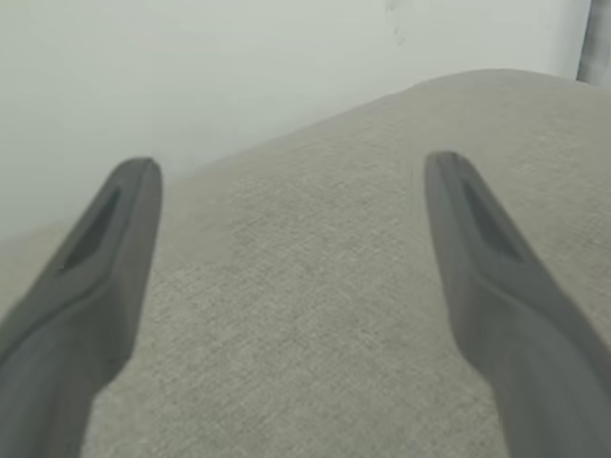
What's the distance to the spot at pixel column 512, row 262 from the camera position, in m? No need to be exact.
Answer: ~0.08m
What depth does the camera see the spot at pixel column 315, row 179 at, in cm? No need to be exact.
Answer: ~38cm
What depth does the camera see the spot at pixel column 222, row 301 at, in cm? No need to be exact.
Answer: ~28cm
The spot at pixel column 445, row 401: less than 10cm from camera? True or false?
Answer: false
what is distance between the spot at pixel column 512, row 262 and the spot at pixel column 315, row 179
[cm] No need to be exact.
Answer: ~30cm
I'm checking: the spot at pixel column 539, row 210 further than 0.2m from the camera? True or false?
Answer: true
